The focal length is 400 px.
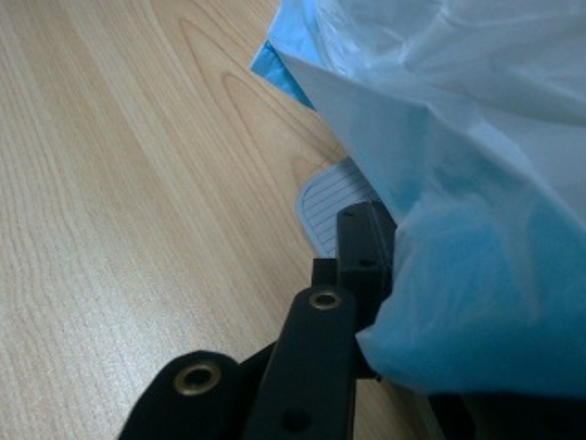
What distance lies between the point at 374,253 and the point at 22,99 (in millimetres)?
174

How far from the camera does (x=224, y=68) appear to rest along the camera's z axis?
0.611ft

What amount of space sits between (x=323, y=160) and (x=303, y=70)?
64mm

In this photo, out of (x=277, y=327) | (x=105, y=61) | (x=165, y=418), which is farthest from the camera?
(x=105, y=61)

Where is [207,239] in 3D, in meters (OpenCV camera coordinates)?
(-0.028, 0.007, 0.138)

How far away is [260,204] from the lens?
5.69 inches

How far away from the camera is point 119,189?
5.97 inches

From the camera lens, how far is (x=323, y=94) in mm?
89

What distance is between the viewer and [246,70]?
0.608ft

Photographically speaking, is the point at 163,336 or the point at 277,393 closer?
the point at 277,393

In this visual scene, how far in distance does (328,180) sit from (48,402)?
4.23 inches

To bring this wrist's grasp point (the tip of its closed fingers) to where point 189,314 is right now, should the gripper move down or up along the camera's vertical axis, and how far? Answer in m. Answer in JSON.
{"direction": "down", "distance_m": 0.022}

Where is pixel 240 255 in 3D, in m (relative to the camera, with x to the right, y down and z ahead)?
(-0.017, 0.012, 0.134)

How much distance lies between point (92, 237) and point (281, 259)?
65mm

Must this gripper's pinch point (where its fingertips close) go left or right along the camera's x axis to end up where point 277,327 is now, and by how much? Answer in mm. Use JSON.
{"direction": "left", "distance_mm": 24}

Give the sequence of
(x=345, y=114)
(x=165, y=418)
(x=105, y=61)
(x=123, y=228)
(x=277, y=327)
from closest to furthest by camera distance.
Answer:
(x=165, y=418) → (x=345, y=114) → (x=277, y=327) → (x=123, y=228) → (x=105, y=61)

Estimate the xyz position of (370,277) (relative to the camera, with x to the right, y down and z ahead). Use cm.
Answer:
(1.6, 1.2, 8.1)

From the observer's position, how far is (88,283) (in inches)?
5.21

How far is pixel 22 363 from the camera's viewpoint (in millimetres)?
120

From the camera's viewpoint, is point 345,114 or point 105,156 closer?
point 345,114

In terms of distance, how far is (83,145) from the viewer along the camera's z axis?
165mm

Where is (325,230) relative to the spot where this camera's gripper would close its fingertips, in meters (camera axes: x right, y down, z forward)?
(-0.008, -0.003, 0.025)

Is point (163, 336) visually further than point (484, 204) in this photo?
Yes

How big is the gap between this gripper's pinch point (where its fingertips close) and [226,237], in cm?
5.0

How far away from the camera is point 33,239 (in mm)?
142

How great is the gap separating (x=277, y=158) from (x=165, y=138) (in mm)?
47

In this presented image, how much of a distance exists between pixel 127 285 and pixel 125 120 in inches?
2.98
